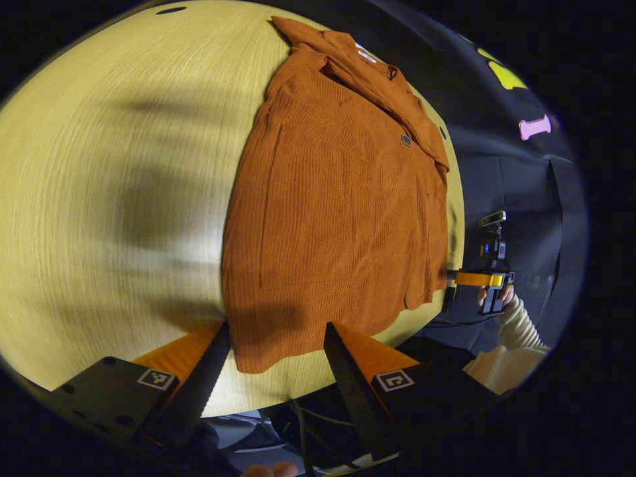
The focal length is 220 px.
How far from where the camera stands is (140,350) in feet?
0.283

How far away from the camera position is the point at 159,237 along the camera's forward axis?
10.1 centimetres

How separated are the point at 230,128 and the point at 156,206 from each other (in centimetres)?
8.2

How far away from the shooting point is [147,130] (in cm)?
8.8

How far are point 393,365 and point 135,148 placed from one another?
201mm

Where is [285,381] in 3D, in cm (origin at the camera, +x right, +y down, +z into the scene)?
(-2.6, 16.6, 16.9)

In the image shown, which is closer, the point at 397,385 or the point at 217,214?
the point at 397,385

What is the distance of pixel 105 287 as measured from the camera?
0.075 metres

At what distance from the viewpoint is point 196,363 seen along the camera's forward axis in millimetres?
68

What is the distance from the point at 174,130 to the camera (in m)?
0.103

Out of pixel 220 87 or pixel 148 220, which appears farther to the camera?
pixel 220 87

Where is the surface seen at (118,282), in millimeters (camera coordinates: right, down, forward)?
(-117, 30, 82)

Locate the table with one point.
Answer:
(91, 199)

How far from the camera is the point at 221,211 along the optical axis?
4.95 inches

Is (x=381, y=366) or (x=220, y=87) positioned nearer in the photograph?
(x=381, y=366)

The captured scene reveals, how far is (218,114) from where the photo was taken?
4.73 inches

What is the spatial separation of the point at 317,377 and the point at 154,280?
214mm

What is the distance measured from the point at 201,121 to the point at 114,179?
3.04 inches
